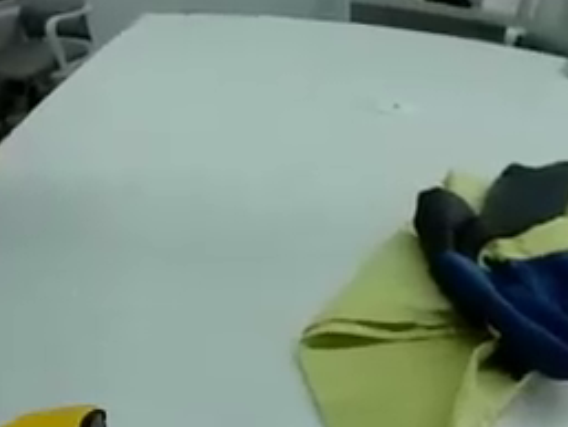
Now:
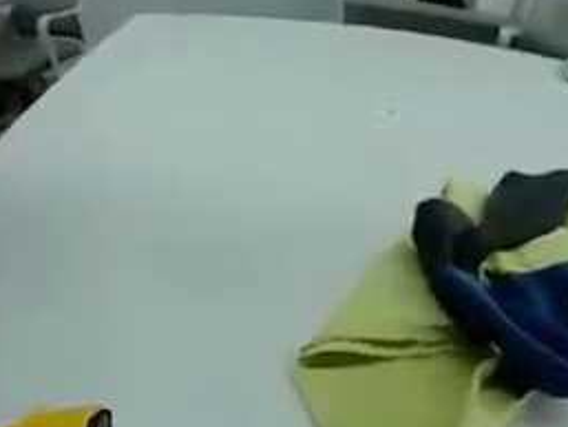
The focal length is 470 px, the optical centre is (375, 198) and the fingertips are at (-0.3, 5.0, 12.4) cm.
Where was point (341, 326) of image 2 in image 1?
[344, 309]
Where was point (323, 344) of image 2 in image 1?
[326, 325]
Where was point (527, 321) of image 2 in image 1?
[526, 306]
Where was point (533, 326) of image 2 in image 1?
[532, 310]
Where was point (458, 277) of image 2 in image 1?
[459, 263]
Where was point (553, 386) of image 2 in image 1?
[551, 368]
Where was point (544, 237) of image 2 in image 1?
[544, 226]
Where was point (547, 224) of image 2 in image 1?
[546, 214]
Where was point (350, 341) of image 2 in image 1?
[352, 323]
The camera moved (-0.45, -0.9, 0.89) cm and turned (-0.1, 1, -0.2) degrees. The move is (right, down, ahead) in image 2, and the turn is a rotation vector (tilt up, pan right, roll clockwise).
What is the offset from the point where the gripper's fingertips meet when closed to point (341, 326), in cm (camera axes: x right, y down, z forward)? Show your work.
Same point in image 1: (344, 309)
Lens distortion: too large to triangulate
Depth ≈ 28.1 cm
Right of the camera ≈ -2.1 cm
Down from the camera ≈ 7.8 cm
Offset = (right, down, depth) − fingertips = (-2.1, 7.8, 28.1) − (-0.3, 5.0, 12.4) = (-1.8, 2.8, 15.7) cm
Would the fingertips close on that exact spot? no
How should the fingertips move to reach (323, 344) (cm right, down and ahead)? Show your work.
Same point in image 1: (326, 325)
Lens distortion: small
Corrected for the turn = (326, 325) rotated by (0.1, -1, 0.2) degrees = (317, 324)
Shift in y = 324 − 344 = -20 px
Pixels from centre = 324 − 198 = 126 px
Depth = (focal length × move down − pixels from centre × move ahead) ÷ shift = (470 × (-0.9) − 126 × 0.89) ÷ (-20) = (-423 − 112.14) ÷ (-20) = -535.14 ÷ (-20) = 26.8 cm
Right of the camera ≈ -3.1 cm
Down from the camera ≈ 8.6 cm
Offset = (right, down, depth) − fingertips = (-3.1, 8.6, 26.8) − (-0.3, 5.0, 12.4) = (-2.8, 3.6, 14.4) cm
Would the fingertips close on that exact spot? no
